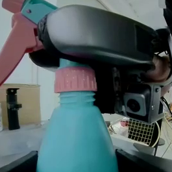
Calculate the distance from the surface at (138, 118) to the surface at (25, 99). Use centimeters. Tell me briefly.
Estimated: 51.8 centimetres.
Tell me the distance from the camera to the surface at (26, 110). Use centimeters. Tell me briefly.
About 45.7 centimetres from the camera.
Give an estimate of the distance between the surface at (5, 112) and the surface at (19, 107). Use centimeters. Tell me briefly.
21.2 centimetres
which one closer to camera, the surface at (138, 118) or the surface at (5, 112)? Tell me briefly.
Closer: the surface at (138, 118)
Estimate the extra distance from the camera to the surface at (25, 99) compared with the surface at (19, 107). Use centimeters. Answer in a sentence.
I'd say 19.2 centimetres.
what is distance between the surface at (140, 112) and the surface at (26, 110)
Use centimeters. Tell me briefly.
52.5 centimetres
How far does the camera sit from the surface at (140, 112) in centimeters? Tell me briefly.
Maybe 12.4 centimetres.
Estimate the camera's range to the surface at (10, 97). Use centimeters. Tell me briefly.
Somewhere near 32.6 centimetres.
